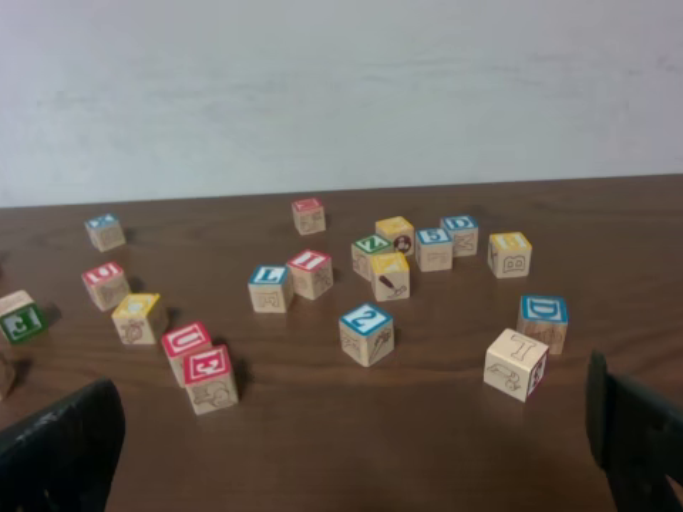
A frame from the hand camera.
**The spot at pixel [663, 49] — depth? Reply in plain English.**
About 0.520 metres from the camera.

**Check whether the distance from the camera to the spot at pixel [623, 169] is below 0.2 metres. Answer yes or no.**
No.

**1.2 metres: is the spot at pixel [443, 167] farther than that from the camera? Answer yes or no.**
No.

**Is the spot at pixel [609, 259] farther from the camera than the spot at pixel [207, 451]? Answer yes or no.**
Yes.

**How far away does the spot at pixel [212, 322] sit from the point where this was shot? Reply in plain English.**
Looks like 0.402 metres.

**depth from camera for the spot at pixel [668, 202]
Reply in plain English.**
About 0.521 metres from the camera.

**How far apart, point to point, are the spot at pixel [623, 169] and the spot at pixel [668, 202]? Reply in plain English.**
roughly 0.089 metres

